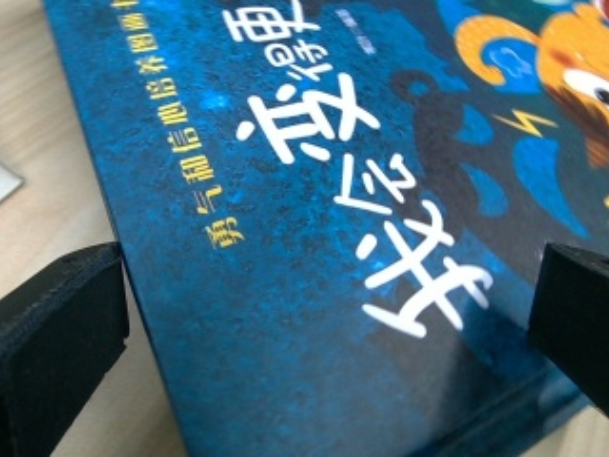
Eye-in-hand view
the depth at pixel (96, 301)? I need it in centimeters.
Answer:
about 7.1 centimeters
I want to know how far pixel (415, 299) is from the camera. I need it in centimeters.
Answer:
about 9.2 centimeters
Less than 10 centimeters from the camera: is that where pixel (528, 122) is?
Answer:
no
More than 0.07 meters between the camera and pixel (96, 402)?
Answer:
yes
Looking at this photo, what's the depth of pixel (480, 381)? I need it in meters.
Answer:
about 0.086 meters
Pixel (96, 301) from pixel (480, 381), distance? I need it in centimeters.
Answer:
about 7.7 centimeters
